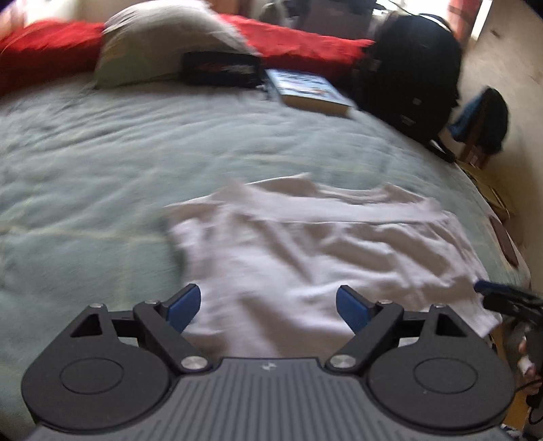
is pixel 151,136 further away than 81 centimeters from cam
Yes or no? No.
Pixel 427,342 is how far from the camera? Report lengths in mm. Around 61 millimeters.
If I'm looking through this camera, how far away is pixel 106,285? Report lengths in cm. Around 17.6 centimeters.
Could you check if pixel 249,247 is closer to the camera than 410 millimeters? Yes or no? Yes.
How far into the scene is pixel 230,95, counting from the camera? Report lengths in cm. Around 50.4 centimeters.
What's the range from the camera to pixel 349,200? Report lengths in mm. Around 328 millimeters.
